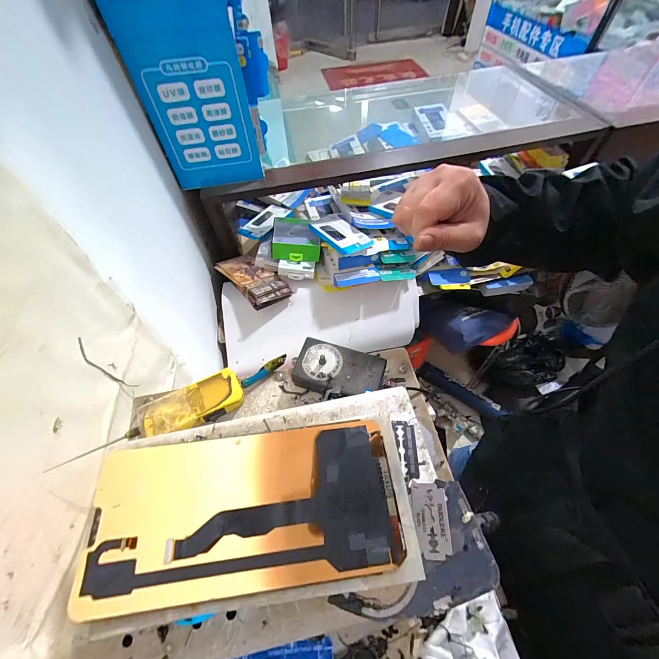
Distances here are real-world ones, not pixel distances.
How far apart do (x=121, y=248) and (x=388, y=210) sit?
707 mm

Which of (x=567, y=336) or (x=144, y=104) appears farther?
(x=567, y=336)

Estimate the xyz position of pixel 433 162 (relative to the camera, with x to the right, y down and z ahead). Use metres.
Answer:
(0.306, -0.490, 0.894)

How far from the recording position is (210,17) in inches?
21.50

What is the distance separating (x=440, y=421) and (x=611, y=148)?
1133 mm

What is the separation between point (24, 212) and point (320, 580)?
417 millimetres

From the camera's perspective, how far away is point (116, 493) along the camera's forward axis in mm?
160

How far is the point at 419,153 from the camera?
0.883m

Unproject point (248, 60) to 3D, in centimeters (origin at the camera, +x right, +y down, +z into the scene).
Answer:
(-17.3, -57.5, 65.0)

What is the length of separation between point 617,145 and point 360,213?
2.991 feet

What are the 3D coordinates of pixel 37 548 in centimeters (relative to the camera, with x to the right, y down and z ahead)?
(-25.0, 18.7, 26.0)

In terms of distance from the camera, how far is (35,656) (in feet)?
0.781

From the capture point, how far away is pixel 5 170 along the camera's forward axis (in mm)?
289

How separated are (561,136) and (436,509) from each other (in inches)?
49.34

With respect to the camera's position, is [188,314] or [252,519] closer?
[252,519]

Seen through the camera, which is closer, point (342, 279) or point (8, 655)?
point (8, 655)

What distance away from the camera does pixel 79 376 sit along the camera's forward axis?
338 millimetres

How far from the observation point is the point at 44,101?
47.7 centimetres

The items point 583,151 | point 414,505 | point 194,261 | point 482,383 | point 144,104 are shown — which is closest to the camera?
point 414,505

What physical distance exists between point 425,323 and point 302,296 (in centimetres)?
52.1

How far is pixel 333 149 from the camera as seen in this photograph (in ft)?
3.951

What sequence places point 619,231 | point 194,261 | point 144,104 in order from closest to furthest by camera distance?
point 619,231 → point 144,104 → point 194,261

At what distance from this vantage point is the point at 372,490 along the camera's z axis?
0.163m
